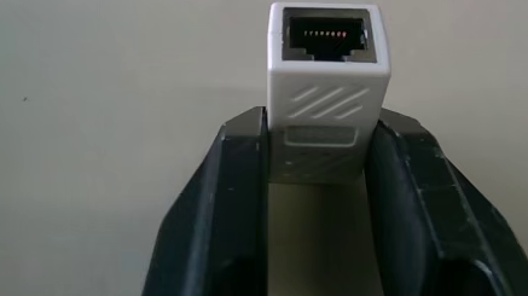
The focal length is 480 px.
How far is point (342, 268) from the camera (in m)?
0.093
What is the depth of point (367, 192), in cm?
9.4
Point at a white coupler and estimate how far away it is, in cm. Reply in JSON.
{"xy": [326, 87], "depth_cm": 8.1}
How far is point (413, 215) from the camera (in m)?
0.066
